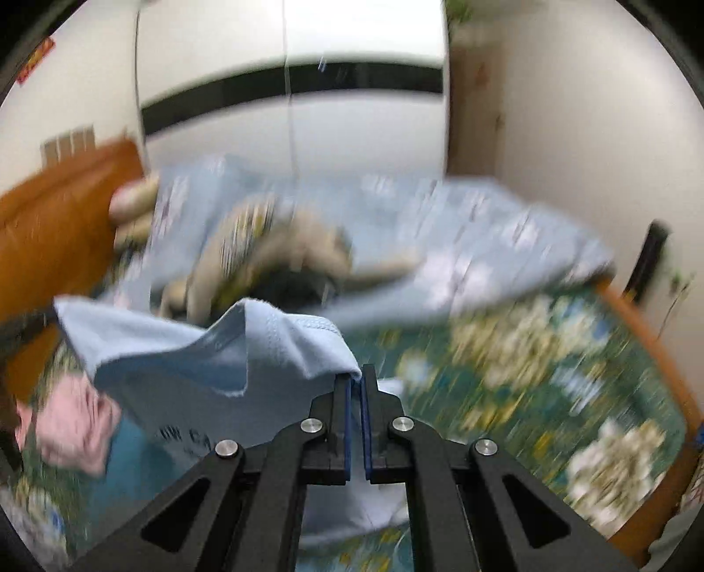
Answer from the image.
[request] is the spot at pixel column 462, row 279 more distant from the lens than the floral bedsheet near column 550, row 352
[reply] yep
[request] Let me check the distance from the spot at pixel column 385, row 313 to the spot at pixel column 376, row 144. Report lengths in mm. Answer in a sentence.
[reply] The spot at pixel column 376, row 144 lies at a distance from the spot at pixel column 385, row 313 of about 1481 mm.
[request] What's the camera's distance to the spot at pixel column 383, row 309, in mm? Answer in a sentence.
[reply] Along the camera's viewing axis, the spot at pixel column 383, row 309 is 597 mm out.
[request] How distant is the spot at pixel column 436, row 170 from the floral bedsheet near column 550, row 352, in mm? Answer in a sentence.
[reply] The Euclidean distance from the floral bedsheet near column 550, row 352 to the spot at pixel column 436, row 170 measures 1665 mm.
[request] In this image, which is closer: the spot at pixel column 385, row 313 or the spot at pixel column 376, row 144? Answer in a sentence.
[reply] In the depth comparison of the spot at pixel column 385, row 313 and the spot at pixel column 376, row 144, the closer one is the spot at pixel column 385, row 313.
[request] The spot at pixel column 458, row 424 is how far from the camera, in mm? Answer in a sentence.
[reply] The range from the camera to the spot at pixel column 458, row 424 is 407 mm.
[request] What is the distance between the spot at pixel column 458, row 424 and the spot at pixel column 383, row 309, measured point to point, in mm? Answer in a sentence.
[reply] Taking depth into account, the spot at pixel column 458, row 424 and the spot at pixel column 383, row 309 are 296 mm apart.
